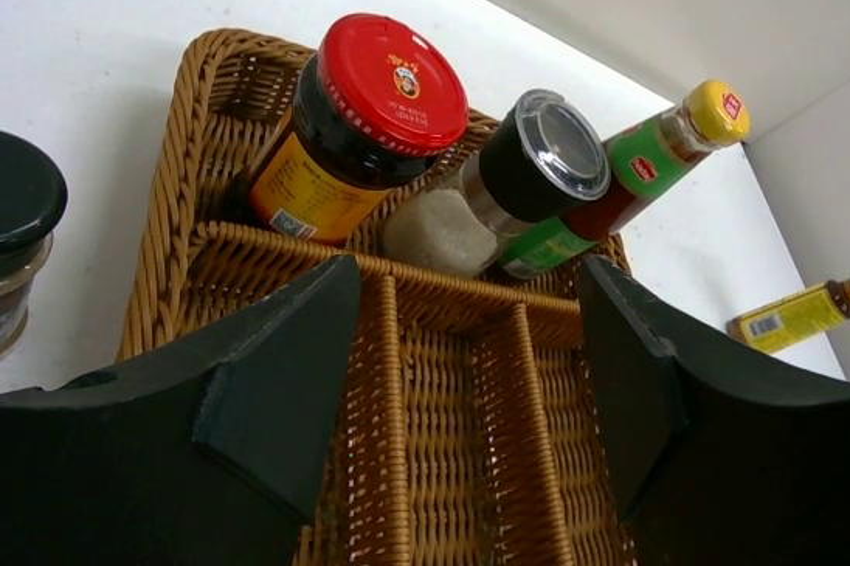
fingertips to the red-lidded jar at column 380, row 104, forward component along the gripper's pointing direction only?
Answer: 87 millimeters
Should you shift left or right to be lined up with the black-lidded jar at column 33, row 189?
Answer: left
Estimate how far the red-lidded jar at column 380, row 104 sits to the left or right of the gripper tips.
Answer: left 34 millimeters
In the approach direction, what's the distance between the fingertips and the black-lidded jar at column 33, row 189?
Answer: 30 millimeters
